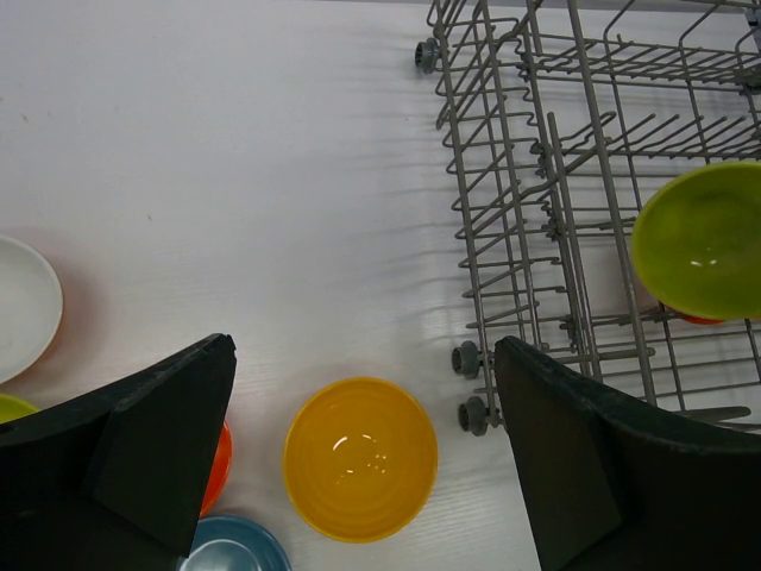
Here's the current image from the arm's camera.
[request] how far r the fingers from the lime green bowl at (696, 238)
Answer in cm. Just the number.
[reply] 31.0
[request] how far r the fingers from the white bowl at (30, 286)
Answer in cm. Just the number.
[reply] 35.6
